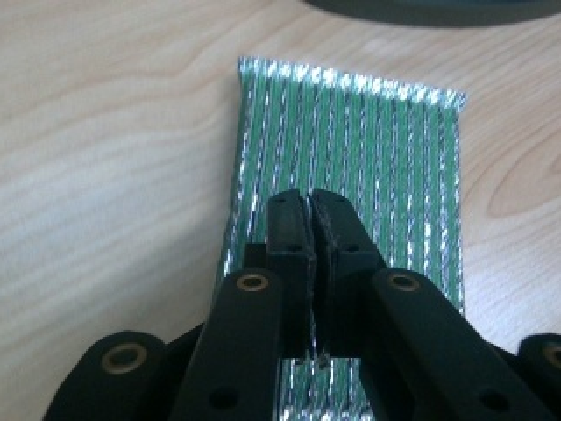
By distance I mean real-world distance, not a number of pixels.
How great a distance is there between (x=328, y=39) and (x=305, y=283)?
0.432 ft

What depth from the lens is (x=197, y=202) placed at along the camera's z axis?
14.4 cm

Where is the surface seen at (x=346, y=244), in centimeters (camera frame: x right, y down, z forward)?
(1.4, 0.7, 8.3)

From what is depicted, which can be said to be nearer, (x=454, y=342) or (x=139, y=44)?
(x=454, y=342)

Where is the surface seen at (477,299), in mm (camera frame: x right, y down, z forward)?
(75, 34, 147)

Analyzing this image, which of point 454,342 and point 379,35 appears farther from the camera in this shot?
point 379,35

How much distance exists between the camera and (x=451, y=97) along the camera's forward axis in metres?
0.166

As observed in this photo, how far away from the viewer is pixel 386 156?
0.511 ft

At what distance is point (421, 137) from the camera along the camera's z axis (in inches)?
6.33

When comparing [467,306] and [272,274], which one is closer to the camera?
[272,274]

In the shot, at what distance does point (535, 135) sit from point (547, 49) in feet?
0.164

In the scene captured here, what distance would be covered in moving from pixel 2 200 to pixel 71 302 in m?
0.046

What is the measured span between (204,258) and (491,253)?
0.113 meters

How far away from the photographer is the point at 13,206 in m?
0.135

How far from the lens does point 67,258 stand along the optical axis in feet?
0.434

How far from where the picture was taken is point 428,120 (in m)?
0.163

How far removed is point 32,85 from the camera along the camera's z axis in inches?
5.88

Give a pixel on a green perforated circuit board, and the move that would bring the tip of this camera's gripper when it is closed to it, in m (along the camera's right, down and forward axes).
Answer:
(346,139), offset (0.020, -0.036, 0.041)
